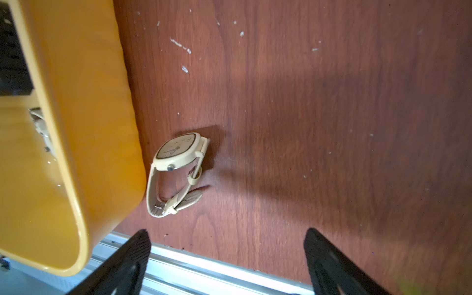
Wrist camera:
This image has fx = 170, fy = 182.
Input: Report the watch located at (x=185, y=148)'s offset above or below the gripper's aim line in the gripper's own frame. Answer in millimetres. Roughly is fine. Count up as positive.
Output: 37
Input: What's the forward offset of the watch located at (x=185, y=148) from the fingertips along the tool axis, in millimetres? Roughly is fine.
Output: 36
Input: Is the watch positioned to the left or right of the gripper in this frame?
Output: left
